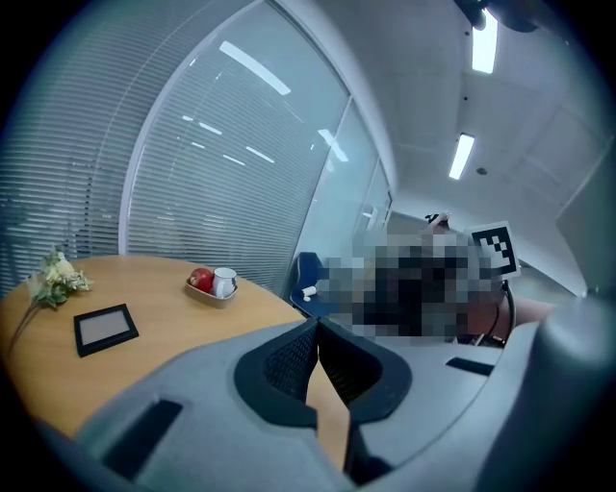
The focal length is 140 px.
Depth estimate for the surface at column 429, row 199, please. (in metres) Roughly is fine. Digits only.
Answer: 2.96
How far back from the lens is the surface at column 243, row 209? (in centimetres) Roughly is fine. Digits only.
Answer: 76
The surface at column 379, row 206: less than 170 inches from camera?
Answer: Yes
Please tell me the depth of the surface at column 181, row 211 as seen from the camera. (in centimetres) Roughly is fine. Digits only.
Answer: 52
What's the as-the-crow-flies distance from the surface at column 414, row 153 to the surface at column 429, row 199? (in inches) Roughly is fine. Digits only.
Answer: 52
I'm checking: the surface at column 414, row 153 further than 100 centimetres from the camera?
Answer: Yes
